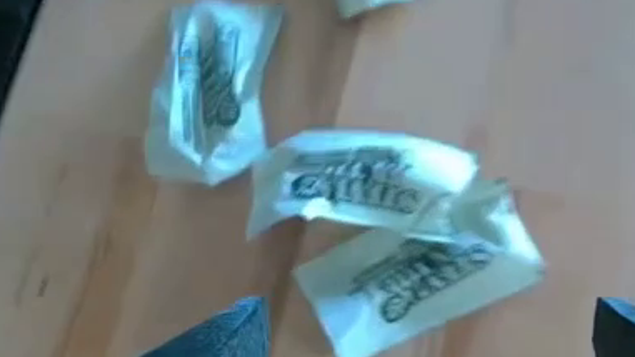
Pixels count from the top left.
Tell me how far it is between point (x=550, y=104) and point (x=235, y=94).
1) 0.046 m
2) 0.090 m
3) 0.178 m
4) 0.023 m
2
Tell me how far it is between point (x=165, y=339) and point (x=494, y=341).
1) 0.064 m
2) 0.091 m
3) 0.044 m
2
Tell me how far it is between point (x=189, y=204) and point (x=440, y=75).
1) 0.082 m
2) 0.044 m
1
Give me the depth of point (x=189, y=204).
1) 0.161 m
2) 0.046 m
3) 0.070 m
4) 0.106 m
1
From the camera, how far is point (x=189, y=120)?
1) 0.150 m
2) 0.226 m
1
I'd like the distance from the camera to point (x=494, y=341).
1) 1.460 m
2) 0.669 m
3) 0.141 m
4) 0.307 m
3
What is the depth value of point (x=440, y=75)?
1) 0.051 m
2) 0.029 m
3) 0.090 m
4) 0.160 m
4
